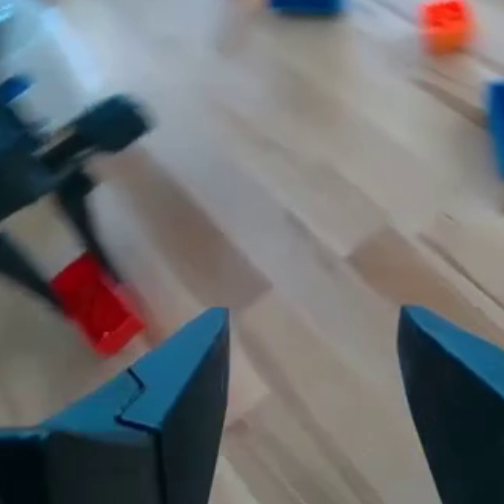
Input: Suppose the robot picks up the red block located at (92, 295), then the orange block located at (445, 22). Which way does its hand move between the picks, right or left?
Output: Right
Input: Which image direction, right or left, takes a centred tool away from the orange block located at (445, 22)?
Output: Left
